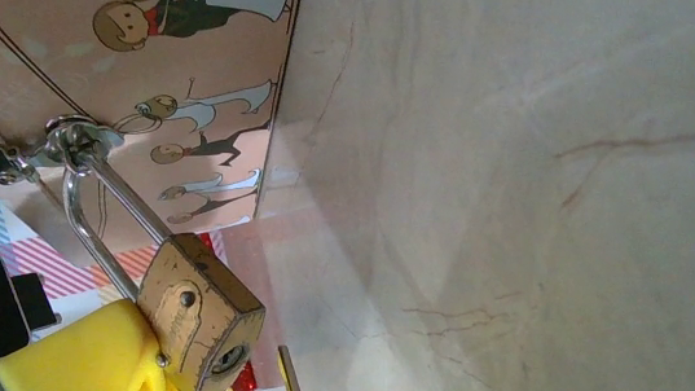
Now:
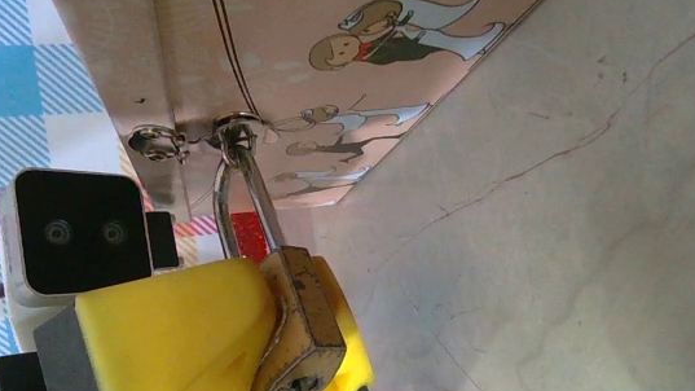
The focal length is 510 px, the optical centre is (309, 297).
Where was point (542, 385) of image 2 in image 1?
[381, 307]
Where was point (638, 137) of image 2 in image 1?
[368, 41]
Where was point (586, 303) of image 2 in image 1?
[381, 212]
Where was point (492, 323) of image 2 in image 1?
[343, 264]
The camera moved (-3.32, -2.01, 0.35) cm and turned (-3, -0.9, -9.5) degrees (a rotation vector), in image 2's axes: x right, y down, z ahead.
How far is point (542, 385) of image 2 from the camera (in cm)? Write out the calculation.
Same point in image 1: (381, 307)
Lens distortion: small
Without the rotation = (381, 307) rotated by (3, 0.9, 9.5) degrees = (389, 293)
Shift in x = 389 - 542 = -153 px
Pixels from centre = 389 - 309 = 80 px
Depth = (focal length * move right - pixels from centre * move ahead) / shift = (510 * (-3.32) - 80 * 0.35) / (-153) = (-1693.2 - 28) / (-153) = -1721.2 / (-153) = 11.2 cm
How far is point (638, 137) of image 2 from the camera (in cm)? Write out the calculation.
Same point in image 1: (368, 41)
Lens distortion: small
Without the rotation = (368, 41) rotated by (3, 0.9, 9.5) degrees = (423, 21)
Shift in x = 423 - 638 = -215 px
Pixels from centre = 423 - 309 = 114 px
Depth = (focal length * move right - pixels from centre * move ahead) / shift = (510 * (-3.32) - 114 * 0.35) / (-215) = (-1693.2 - 39.9) / (-215) = -1733.1 / (-215) = 8.1 cm
